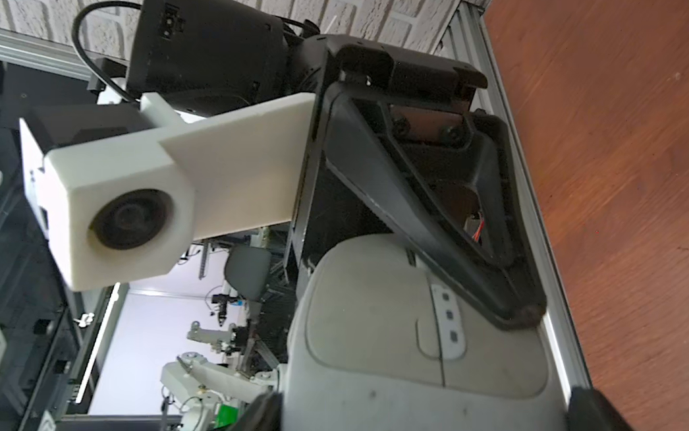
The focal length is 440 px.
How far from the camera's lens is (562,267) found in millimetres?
371

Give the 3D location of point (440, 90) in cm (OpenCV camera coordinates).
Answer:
(3.6, -4.3, 15.7)

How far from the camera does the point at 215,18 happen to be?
0.197m

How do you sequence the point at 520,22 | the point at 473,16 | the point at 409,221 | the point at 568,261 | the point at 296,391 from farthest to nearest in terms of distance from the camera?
1. the point at 473,16
2. the point at 520,22
3. the point at 568,261
4. the point at 409,221
5. the point at 296,391

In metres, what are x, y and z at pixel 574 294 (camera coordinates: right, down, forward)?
(0.195, 0.063, 0.353)

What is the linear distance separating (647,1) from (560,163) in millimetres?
147

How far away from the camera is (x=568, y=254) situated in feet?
1.193

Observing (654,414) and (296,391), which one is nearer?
(296,391)

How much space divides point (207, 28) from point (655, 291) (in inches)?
12.15

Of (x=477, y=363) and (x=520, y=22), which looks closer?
(x=477, y=363)

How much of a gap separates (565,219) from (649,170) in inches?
3.73

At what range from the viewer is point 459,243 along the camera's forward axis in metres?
0.111

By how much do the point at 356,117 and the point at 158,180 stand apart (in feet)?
0.232

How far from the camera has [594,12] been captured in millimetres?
357

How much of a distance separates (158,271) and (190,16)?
97mm

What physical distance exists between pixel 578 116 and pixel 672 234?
140 millimetres

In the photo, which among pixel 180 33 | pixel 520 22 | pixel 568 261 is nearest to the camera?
pixel 180 33

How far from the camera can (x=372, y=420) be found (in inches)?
3.19

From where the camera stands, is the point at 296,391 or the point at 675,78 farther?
the point at 675,78

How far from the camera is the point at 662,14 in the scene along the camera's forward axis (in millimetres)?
284

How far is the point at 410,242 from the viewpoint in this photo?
0.118 meters

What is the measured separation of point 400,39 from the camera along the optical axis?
690mm

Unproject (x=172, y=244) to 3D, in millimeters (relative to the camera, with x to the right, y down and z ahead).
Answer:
(-59, 9, 177)
